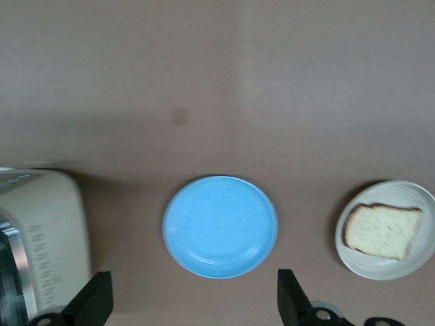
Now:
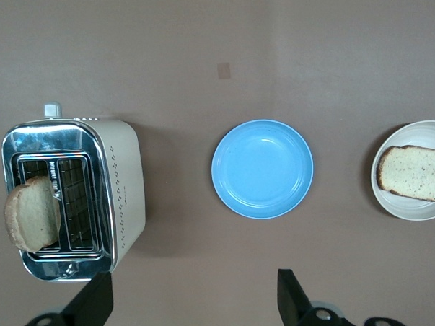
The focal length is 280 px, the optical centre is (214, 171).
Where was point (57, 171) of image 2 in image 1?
out of view
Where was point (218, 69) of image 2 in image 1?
[173, 115]
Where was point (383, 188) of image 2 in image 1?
[348, 246]
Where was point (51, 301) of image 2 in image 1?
out of view
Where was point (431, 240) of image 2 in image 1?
[393, 295]
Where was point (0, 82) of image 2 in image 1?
out of view
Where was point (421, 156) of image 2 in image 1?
[388, 215]
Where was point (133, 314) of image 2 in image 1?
out of view
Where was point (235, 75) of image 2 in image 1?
[193, 122]
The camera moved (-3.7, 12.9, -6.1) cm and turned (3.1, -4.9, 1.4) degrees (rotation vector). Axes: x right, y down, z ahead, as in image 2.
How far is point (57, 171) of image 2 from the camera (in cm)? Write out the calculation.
Match in image 1: out of view, so can't triangulate
Depth by eye ≈ 39.6 cm
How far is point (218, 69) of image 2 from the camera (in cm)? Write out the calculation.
Match in image 1: (173, 115)
Lens distortion: small
Without the rotation = (173, 115) rotated by (-3.1, 4.9, -1.4) degrees = (196, 132)
Shift in y = 132 - 69 = 63 px
Pixels from centre = 132 - 171 = -39 px
Depth = (focal length × move down - pixels from centre × move ahead) / shift = (280 × 12.9 - (-39) × (-6.1)) / 63 = (3612 - 237.9) / 63 = 3374.1 / 63 = 53.6 cm
